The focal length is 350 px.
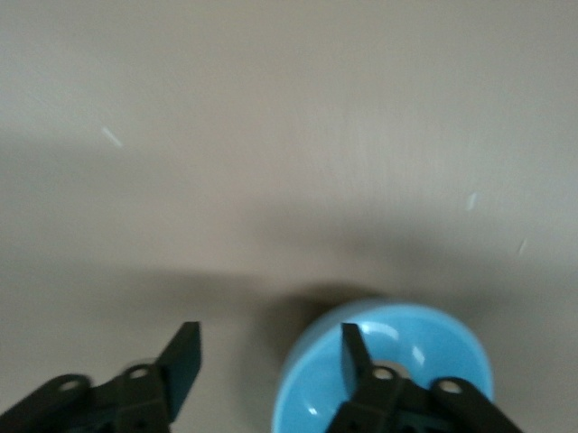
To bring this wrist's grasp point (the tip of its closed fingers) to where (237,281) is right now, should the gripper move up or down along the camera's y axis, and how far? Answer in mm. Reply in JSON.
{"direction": "up", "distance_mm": 24}

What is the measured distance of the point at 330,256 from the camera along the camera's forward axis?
22.6 cm

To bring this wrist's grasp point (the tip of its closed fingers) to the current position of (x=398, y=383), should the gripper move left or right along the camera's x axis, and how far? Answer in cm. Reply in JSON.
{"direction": "right", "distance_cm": 4.4}

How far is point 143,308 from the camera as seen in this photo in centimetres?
21.1

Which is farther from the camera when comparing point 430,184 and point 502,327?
point 502,327

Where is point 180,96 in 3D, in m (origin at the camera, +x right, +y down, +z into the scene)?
(-0.063, -0.070, 0.196)

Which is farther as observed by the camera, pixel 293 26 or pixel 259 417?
pixel 259 417

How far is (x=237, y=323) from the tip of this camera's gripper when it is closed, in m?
0.064

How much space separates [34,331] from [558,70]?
0.367 meters

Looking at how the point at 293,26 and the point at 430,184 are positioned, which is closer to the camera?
the point at 293,26

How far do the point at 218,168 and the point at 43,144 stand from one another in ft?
0.306

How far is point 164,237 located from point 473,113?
8.28 inches

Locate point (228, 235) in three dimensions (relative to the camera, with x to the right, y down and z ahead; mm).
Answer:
(-38, 9, 213)

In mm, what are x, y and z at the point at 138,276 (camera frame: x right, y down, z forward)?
(-91, 33, 208)

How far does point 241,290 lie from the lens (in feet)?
0.722

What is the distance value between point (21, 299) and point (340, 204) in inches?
7.64

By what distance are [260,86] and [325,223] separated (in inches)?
3.58

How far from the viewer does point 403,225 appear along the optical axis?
0.230 metres

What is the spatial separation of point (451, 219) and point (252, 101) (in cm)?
15.1

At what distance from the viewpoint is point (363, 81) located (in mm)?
211

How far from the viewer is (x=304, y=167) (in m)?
0.214

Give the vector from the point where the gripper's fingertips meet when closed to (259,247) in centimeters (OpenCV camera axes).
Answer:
(-1.0, -4.5, 5.3)

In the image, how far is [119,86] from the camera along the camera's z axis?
189 mm

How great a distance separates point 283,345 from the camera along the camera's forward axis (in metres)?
0.231

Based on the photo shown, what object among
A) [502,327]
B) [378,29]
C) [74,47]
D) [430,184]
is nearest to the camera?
[74,47]

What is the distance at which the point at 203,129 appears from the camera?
0.201 meters

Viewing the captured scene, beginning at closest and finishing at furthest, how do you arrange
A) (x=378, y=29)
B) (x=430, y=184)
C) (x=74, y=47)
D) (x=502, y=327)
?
(x=74, y=47)
(x=378, y=29)
(x=430, y=184)
(x=502, y=327)
